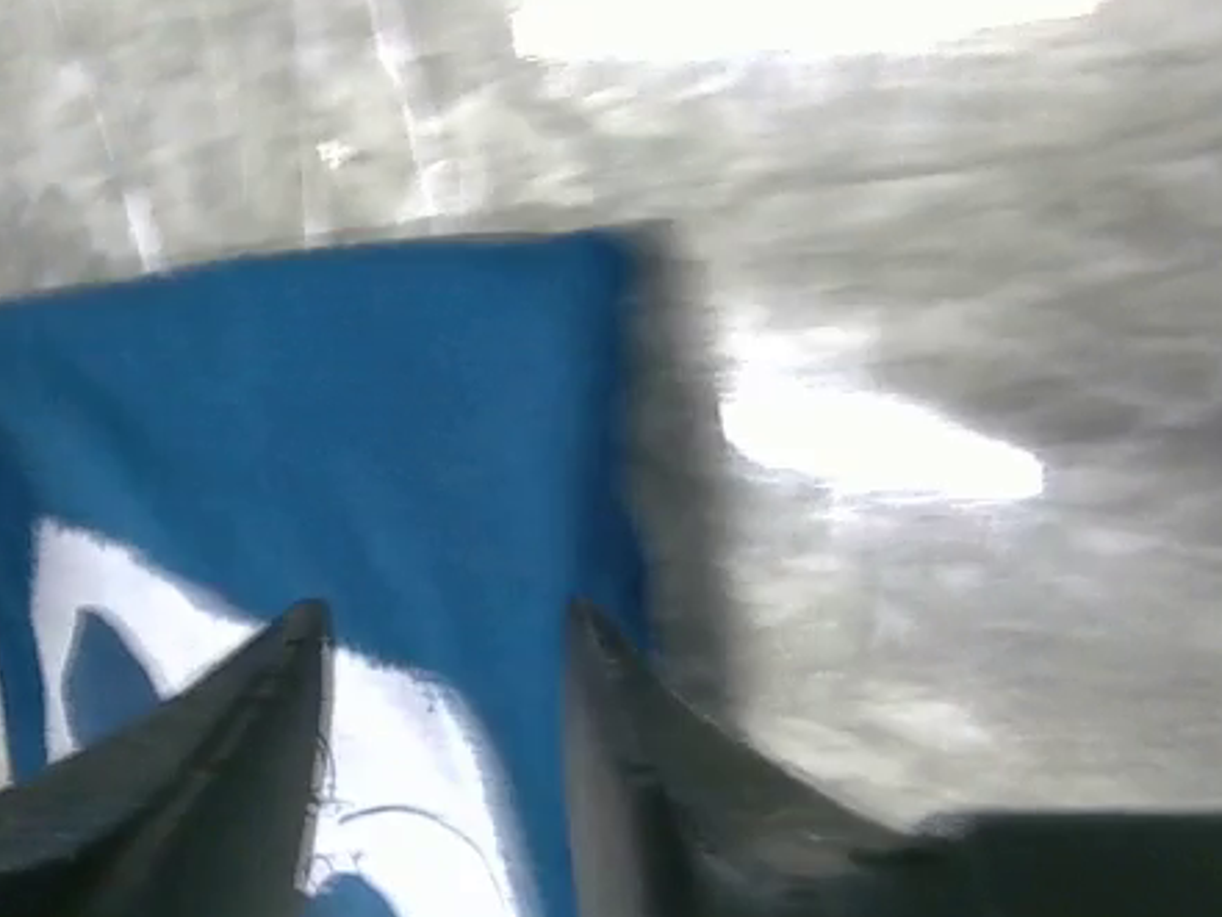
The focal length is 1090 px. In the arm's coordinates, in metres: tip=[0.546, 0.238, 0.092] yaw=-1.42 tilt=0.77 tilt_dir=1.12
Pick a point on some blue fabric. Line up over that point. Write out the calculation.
Blue fabric: pixel (378, 430)
Where the gripper would land: (692, 456)
Offset right in the image ~ -0.056 m
Offset up in the image ~ -0.003 m
Image right, in the arm's axes = (cos(yaw), sin(yaw)) = (cos(-1.42), sin(-1.42)) = (0.150, -0.989)
Image up, in the arm's axes = (-sin(yaw), cos(yaw)) = (0.989, 0.150)
Move = offset right * image right + offset up * image up = -0.056 * (0.150, -0.989) + (-0.003) * (0.989, 0.150) = (-0.011, 0.055) m
Goal = tip + move = (0.546, 0.238) + (-0.011, 0.055) = (0.535, 0.293) m
Distance to move = sqrt((-0.011)**2 + 0.055**2) = 0.056 m
Lined up before moving (within 0.02 m)? 0.056 >= 0.02, so no
